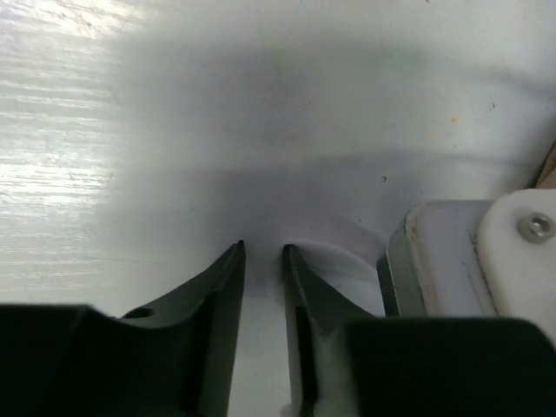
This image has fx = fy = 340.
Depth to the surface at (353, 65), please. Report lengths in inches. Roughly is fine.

5 in

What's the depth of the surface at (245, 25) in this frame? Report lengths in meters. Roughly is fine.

0.12 m

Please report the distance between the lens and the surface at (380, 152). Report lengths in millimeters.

155 mm

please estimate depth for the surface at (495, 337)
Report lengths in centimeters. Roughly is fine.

3 cm

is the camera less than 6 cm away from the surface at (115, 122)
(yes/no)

No

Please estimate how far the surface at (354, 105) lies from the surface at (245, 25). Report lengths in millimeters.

54 mm

